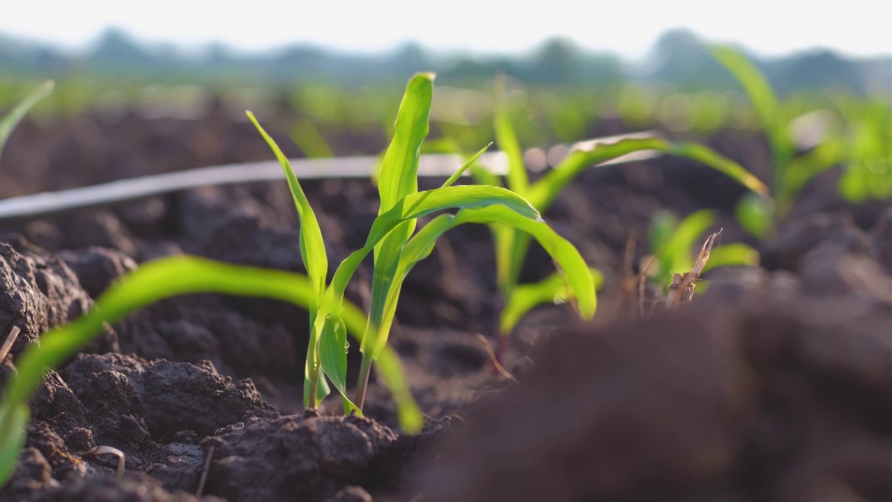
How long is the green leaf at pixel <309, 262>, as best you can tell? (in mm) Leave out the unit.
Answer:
138
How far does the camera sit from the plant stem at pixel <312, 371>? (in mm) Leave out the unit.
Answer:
515
